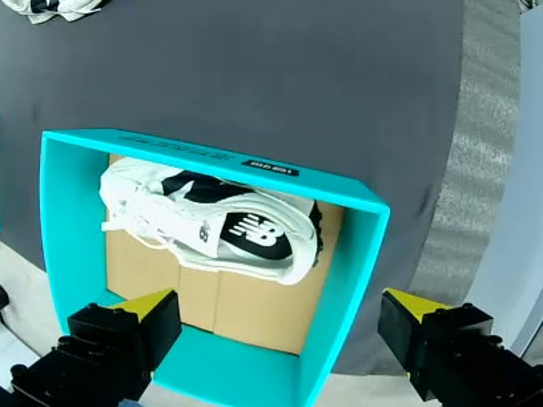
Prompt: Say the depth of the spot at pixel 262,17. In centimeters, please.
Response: 31.1 centimeters

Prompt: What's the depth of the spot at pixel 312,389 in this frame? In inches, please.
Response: 10.7 inches

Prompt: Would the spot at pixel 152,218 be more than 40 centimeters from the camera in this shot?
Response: nope

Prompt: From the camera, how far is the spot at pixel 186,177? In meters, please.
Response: 0.305 meters

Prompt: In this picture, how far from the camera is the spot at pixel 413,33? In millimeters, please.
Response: 291 millimeters

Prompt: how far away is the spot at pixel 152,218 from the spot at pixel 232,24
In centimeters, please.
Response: 26.7 centimeters

